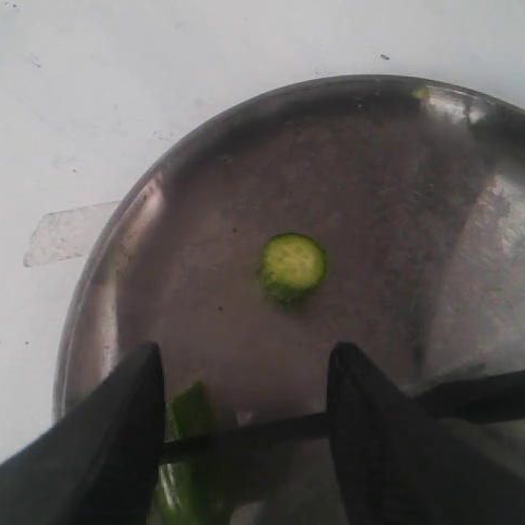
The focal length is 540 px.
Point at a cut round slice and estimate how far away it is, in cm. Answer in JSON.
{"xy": [292, 265], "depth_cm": 19.8}
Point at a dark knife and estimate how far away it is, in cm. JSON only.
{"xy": [275, 434], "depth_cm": 18.7}
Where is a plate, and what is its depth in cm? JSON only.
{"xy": [461, 253], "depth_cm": 22.6}
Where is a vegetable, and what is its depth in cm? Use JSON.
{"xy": [185, 488], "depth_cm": 17.6}
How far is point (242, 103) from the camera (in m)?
0.23
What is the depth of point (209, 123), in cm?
22.0
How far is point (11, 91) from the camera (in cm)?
22.8
